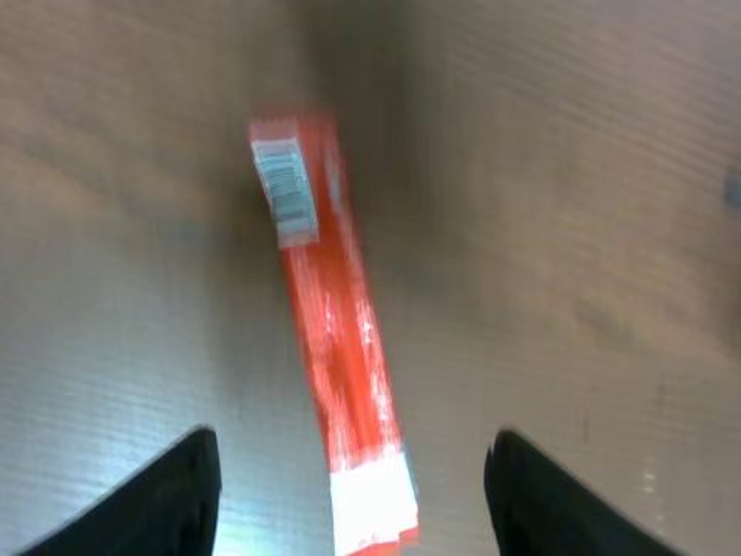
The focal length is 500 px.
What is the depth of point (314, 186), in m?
0.18
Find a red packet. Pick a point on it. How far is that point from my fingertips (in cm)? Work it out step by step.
Where the fingertips would meet: at (344, 456), depth ≈ 9.5 cm
Red packet: at (292, 141), depth ≈ 17.9 cm
Ahead = object depth - fingertip depth = 17.9 - 9.5 = 8.4 cm
Right of the fingertips ≈ -1.9 cm
Down from the fingertips ≈ -8.3 cm
Distance = sqrt(ahead^2 + right^2 + down^2) = sqrt(8.4^2 + (-1.9)^2 + (-8.3)^2) = 12.0 cm
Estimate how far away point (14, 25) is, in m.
0.16
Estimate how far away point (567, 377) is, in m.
0.20
